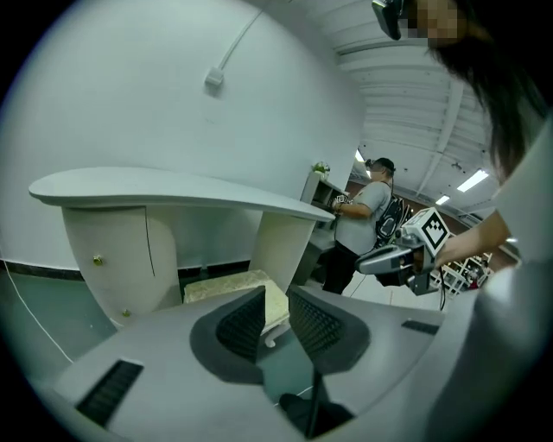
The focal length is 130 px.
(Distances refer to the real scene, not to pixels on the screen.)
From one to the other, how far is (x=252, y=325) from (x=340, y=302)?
7.1 cm

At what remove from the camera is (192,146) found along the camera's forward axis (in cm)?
58.8

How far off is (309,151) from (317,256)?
99.9cm

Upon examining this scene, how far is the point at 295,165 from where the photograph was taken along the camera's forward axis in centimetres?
109.4

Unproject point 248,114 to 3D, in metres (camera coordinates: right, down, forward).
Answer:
(-0.188, -0.686, 0.690)

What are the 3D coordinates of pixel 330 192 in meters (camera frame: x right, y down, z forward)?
(0.593, -0.325, 1.387)

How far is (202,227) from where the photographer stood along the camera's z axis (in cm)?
78.0

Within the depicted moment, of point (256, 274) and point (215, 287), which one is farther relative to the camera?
point (256, 274)

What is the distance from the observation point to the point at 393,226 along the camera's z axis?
897mm

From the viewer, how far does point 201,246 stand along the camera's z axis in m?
0.821

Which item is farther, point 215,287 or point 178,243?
point 178,243

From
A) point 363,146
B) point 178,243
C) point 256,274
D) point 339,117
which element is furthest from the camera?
point 363,146

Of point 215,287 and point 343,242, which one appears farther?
point 343,242

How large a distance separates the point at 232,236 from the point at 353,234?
100.9 cm

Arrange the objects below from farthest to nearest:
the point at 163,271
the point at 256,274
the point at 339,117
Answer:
the point at 339,117 → the point at 256,274 → the point at 163,271

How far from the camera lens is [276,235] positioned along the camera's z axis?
617 mm

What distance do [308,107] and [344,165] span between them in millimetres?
969

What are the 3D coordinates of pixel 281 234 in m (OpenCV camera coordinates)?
(0.017, 0.063, 0.605)

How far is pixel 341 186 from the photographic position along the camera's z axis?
5.783 feet

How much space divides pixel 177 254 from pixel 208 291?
54.3 centimetres

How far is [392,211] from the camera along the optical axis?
90.1cm

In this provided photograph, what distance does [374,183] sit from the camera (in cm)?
98.0

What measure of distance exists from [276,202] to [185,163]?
1.917ft
